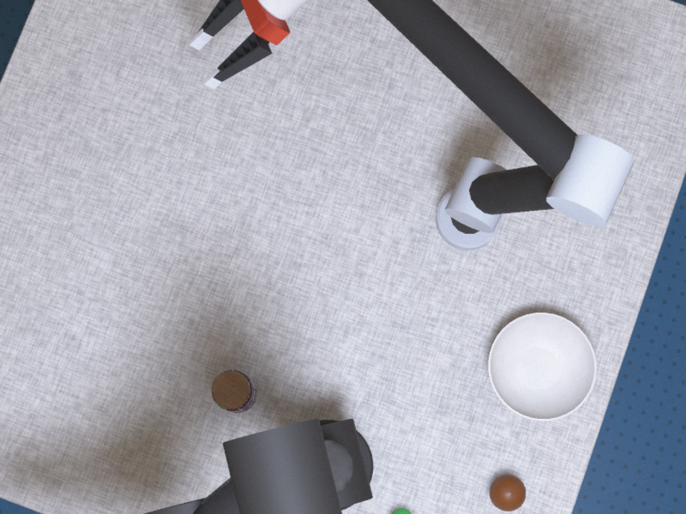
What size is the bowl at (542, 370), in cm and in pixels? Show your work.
Real size ~ 16.6 cm
Opposite edges: (542, 313), (542, 420)
Size in the image = 420 - 313 = 107 px
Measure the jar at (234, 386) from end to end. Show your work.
Real size ~ 6.0 cm
Opposite edges: (227, 410), (240, 371)
Size in the image = sqrt((240 - 227)**2 + (410 - 371)**2) = 41 px
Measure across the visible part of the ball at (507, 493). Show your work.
Real size ~ 5.6 cm
Opposite edges: (489, 493), (526, 493)
Size in the image = 526 - 489 = 37 px
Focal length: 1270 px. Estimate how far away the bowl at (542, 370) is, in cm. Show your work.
Distance = focal length * real size / size in the image = 1270 * 16.6 / 107 = 197.0 cm
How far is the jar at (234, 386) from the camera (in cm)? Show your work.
Distance = focal length * real size / size in the image = 1270 * 6.0 / 41 = 185.9 cm
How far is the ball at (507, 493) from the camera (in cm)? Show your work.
Distance = focal length * real size / size in the image = 1270 * 5.6 / 37 = 192.2 cm
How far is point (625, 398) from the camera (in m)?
2.74
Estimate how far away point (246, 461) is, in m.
1.35
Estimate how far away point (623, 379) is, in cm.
274.9
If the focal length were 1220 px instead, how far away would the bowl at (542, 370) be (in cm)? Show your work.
Distance = focal length * real size / size in the image = 1220 * 16.6 / 107 = 189.3 cm
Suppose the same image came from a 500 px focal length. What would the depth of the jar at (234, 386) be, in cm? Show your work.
Distance = focal length * real size / size in the image = 500 * 6.0 / 41 = 73.2 cm
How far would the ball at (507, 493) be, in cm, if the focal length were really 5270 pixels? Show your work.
Distance = focal length * real size / size in the image = 5270 * 5.6 / 37 = 797.6 cm
